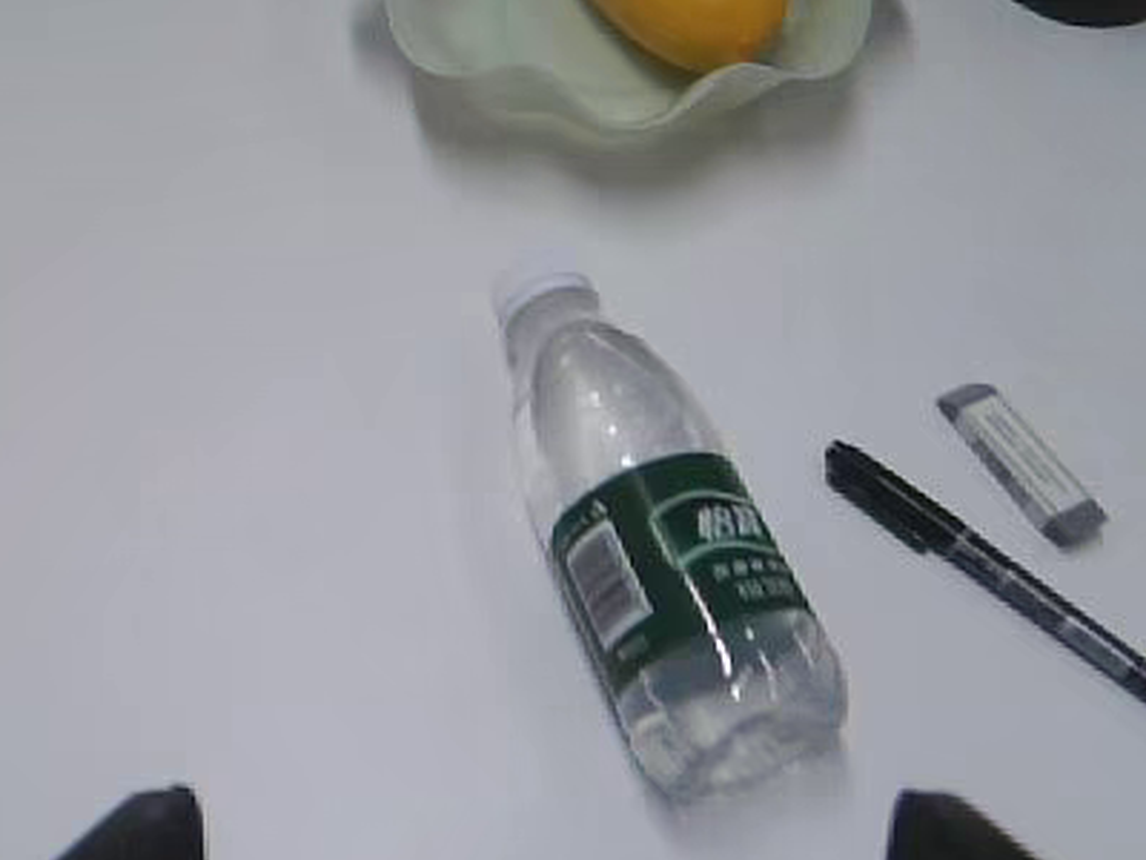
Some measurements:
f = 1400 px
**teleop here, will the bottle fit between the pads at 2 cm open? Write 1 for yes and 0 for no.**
0

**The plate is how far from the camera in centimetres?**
53.6 cm

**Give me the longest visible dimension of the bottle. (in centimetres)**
16.1 cm

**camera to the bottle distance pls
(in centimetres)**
34.9 cm

